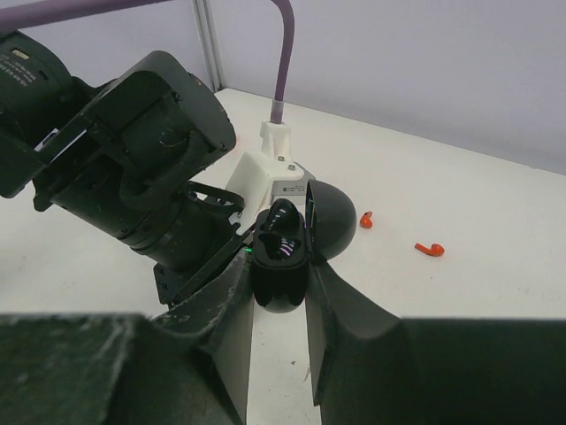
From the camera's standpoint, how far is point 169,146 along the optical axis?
0.622 feet

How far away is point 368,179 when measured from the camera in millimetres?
532

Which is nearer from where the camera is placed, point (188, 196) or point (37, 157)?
point (37, 157)

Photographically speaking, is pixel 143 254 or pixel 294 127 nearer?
pixel 143 254

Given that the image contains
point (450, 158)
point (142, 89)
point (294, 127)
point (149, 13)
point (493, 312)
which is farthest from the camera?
point (149, 13)

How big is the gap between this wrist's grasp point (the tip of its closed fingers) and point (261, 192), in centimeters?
12.3

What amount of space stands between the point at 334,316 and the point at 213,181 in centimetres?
50.6

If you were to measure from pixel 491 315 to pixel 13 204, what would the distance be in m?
0.691

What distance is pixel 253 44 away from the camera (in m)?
0.795

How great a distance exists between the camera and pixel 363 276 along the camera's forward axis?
388 mm

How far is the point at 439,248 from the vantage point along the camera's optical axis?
0.399 metres

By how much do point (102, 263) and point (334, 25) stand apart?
567 mm

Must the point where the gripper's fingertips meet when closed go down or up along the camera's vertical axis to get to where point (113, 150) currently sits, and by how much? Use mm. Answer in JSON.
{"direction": "up", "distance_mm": 54}

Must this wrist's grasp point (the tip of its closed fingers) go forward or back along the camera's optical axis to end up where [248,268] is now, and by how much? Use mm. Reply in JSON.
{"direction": "back", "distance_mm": 31}

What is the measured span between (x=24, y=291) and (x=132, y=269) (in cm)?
12.8

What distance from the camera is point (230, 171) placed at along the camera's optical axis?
581 mm

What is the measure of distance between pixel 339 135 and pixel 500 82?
10.45 inches

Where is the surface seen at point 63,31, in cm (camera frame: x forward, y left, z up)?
(65.0, 42.2, 35.0)

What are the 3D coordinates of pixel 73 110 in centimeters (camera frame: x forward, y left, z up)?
(21.4, 13.2, 6.6)

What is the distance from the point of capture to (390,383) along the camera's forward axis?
0.145 feet

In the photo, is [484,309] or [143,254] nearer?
[143,254]

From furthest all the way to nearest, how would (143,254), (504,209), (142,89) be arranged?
(504,209), (143,254), (142,89)

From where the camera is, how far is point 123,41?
739 mm

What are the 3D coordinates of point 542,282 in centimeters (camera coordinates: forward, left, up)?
(36.2, -27.5, -7.1)

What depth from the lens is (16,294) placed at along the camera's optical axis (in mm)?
407

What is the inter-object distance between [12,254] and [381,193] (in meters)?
0.518

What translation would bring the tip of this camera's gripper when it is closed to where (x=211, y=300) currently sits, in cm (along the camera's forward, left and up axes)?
(-6.1, 1.7, -0.4)
